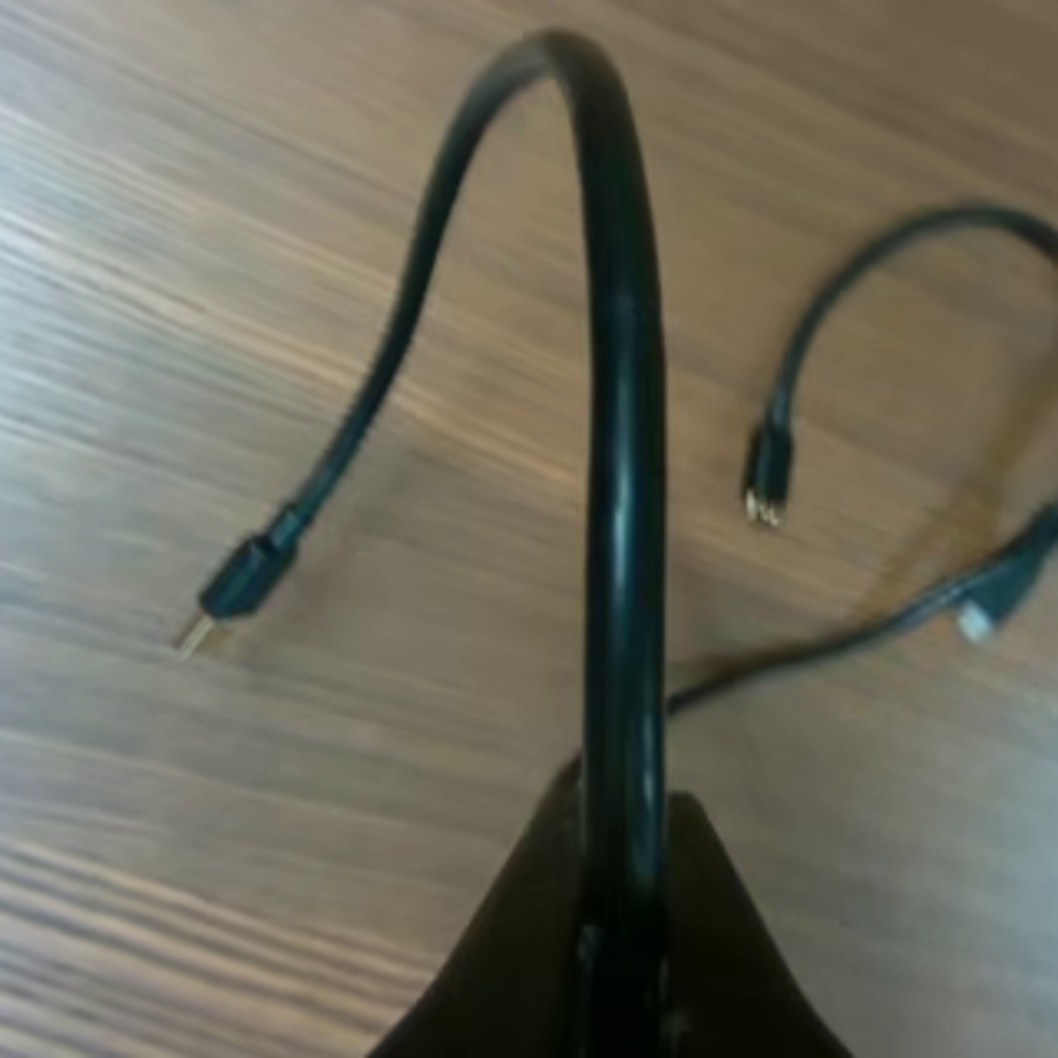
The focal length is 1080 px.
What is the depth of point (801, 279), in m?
0.311
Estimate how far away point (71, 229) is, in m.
0.255
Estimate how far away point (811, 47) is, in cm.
31.5
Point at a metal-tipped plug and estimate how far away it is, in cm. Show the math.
Location: (765, 484)
Endpoints: (758, 525), (775, 424)
Apparent size = √((775 − 758)² + (525 − 424)²) = 102 px
Actual size ≈ 2.9 cm
Distance = focal length × actual size ÷ apparent size = 1080 × 2.9 ÷ 102 = 30.7 cm
